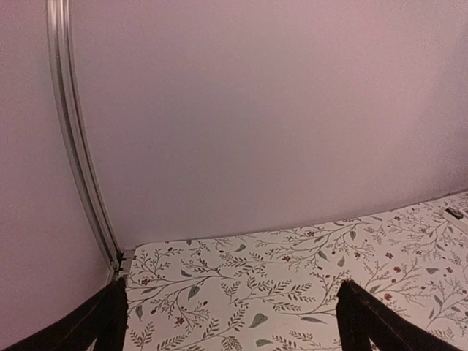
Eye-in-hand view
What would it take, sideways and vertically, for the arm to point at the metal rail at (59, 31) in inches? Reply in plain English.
Needs 10.7 inches to the left and 6.5 inches up to point at the metal rail at (59, 31).
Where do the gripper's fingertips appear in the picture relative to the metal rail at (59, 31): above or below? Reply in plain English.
In the picture, the gripper's fingertips are below the metal rail at (59, 31).
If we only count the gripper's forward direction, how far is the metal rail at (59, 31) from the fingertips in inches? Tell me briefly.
11.4 inches from the fingertips.
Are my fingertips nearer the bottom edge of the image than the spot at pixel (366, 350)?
No.
